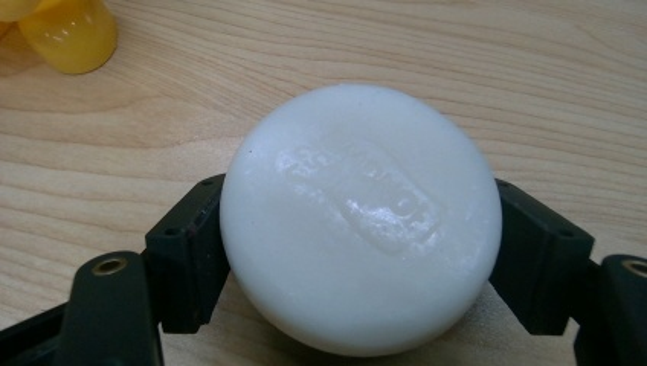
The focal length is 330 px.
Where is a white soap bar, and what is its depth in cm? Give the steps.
Location: (360, 206)
Endpoints: (262, 122), (458, 318)
Apparent span = √((458 − 262)² + (318 − 122)²) = 277 px
True span ≈ 5.9 cm
Distance = focal length × true span ÷ apparent span = 330 × 5.9 ÷ 277 = 7.0 cm
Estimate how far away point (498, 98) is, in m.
0.129
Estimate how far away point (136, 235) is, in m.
0.106
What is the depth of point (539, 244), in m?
0.068
